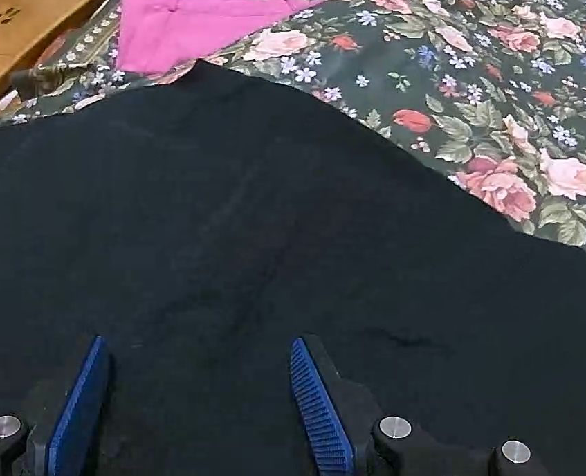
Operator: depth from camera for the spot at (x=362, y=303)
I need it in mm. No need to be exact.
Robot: 154 mm
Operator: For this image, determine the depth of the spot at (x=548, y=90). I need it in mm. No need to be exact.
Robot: 362 mm
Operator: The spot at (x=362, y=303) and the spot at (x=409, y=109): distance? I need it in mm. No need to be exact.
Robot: 201 mm
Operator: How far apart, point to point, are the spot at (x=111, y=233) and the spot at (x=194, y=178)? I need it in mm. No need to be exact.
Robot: 46 mm
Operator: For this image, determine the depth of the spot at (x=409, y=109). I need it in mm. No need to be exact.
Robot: 304 mm
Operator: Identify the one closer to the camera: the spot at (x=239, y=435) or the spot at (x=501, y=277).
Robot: the spot at (x=239, y=435)
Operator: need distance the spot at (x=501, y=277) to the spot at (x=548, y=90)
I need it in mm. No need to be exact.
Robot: 304 mm
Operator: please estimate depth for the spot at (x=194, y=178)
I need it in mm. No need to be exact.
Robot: 191 mm
